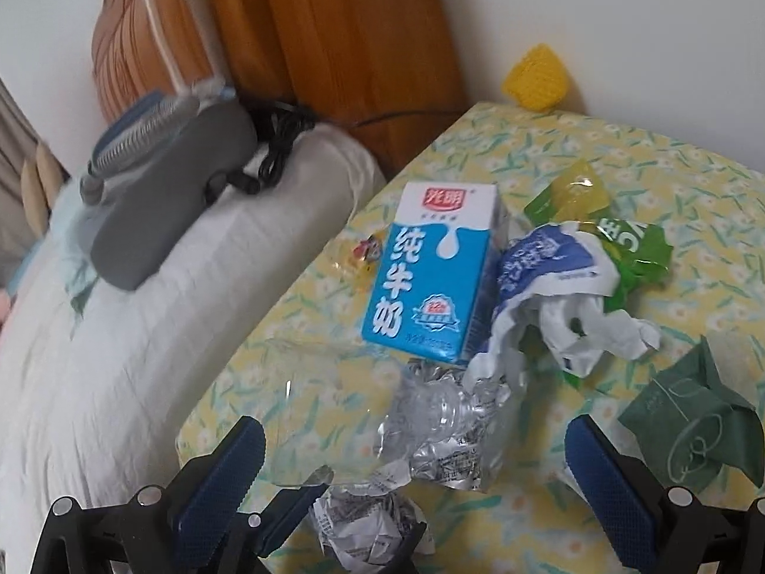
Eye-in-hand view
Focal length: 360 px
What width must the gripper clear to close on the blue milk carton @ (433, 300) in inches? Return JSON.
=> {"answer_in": 2.7}
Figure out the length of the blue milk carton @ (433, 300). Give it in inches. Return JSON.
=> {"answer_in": 4.1}
